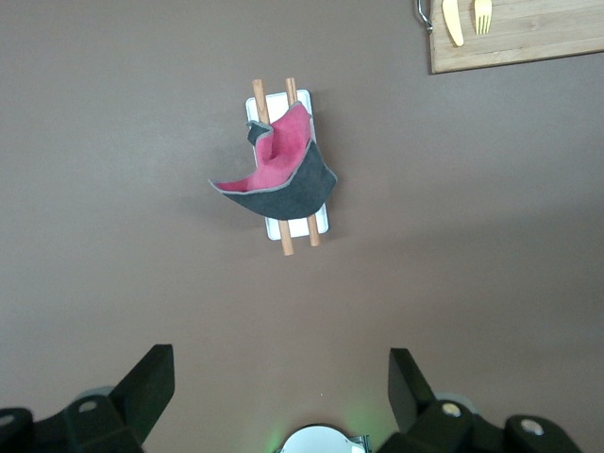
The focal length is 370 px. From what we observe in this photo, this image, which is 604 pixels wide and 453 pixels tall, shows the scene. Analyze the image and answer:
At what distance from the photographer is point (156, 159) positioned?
0.625m

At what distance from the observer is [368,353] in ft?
2.265

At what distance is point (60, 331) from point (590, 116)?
1.017 metres

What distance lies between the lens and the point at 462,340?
2.248 ft

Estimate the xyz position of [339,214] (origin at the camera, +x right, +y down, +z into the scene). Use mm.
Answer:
(60, -28, 643)

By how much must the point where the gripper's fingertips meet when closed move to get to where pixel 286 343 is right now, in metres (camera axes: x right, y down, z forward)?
(-0.025, 0.151, 0.523)

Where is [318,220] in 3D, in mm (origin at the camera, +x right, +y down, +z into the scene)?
(23, -18, 633)

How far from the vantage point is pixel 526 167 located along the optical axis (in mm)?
627

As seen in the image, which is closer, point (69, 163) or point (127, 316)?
point (69, 163)

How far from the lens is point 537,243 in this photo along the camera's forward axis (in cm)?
65.1

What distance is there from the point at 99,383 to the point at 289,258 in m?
0.446

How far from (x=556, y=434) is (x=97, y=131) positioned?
704 mm

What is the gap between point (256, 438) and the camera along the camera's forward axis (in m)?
0.724

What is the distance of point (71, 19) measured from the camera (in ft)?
1.917

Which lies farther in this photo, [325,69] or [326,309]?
[326,309]

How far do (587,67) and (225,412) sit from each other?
89.0 centimetres

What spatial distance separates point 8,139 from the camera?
61.8cm

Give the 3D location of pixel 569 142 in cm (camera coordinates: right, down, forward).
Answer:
(45.2, -15.0, 61.9)

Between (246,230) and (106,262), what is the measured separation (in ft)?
0.864

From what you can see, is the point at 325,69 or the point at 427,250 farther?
the point at 427,250

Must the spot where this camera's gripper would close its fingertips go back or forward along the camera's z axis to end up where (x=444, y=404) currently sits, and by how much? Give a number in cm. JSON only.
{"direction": "back", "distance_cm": 5.6}

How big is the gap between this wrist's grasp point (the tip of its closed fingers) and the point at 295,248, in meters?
0.490

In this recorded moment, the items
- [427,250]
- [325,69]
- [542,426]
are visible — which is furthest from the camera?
[427,250]

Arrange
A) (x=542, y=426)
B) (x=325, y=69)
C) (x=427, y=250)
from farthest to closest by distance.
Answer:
1. (x=427, y=250)
2. (x=325, y=69)
3. (x=542, y=426)

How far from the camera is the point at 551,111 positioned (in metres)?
0.610

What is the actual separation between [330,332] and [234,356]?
188mm

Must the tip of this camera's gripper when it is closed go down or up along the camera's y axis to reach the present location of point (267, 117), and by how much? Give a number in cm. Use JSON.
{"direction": "up", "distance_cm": 21.4}
